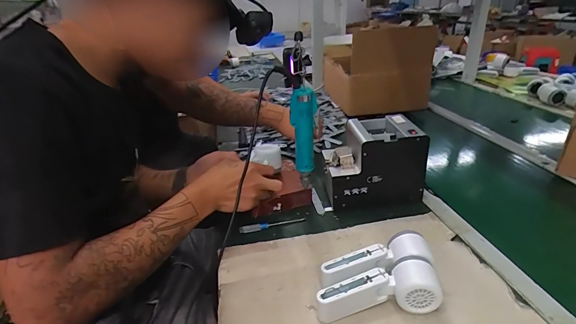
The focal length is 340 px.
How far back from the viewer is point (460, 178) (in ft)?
5.19

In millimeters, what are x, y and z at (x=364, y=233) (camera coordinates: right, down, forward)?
(136, 129, 603)

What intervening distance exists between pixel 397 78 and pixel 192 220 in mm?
835

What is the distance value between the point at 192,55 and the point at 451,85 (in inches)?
49.80

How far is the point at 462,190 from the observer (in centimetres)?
154.7

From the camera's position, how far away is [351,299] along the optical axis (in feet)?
1.51

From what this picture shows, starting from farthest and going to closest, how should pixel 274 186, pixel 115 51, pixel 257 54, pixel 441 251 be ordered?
1. pixel 257 54
2. pixel 115 51
3. pixel 274 186
4. pixel 441 251

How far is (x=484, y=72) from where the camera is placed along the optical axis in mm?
1509

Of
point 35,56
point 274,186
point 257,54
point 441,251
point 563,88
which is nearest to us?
point 35,56

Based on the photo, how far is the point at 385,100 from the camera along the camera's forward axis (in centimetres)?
113.9

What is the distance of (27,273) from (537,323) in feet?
2.00

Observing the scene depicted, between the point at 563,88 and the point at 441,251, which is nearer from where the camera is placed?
the point at 441,251

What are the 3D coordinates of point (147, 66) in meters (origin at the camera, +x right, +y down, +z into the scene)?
(-0.322, -0.219, 0.774)

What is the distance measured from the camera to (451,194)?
1.58m

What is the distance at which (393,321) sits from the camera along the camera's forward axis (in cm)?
43.7

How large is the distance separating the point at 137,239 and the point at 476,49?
4.835 ft

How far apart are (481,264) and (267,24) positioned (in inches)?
21.18

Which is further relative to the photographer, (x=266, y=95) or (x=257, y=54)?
(x=257, y=54)

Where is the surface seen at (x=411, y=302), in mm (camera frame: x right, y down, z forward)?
(160, 183, 438)

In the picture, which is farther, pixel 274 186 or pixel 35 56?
pixel 274 186

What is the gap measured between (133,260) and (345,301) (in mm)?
291

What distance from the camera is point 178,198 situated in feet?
1.71

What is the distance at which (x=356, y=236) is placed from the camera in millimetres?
600
